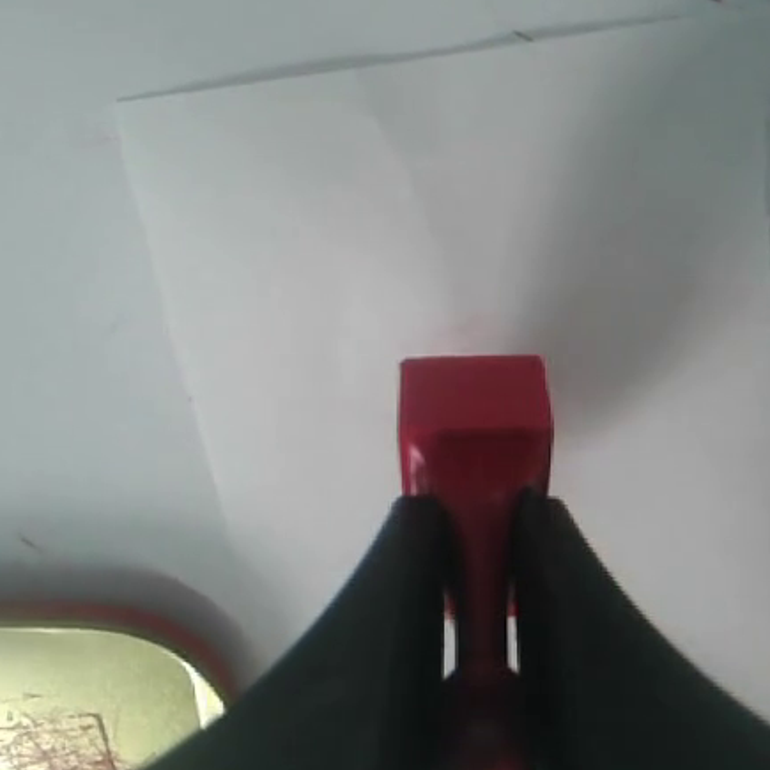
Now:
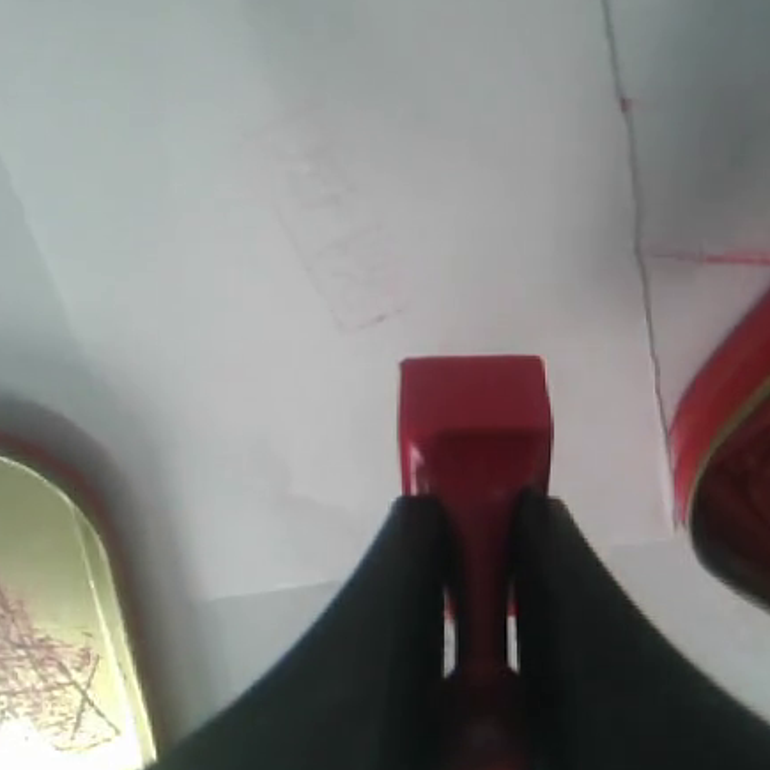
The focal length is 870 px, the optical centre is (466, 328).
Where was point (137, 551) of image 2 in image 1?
hidden
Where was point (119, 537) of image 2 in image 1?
hidden
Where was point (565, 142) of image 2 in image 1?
[722, 358]
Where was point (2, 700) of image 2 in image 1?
out of view
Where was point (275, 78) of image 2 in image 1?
[450, 291]
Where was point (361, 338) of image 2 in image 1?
hidden
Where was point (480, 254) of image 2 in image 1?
[630, 455]
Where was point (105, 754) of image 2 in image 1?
out of view
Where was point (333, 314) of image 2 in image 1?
hidden
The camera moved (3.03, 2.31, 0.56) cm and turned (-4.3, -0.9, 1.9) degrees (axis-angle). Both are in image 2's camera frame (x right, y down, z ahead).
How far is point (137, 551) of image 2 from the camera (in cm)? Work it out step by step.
Same point in image 1: hidden, so can't triangulate
Estimated depth ~ 18.1 cm
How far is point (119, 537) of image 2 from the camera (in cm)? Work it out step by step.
Same point in image 1: hidden, so can't triangulate
Estimated depth ~ 17.9 cm
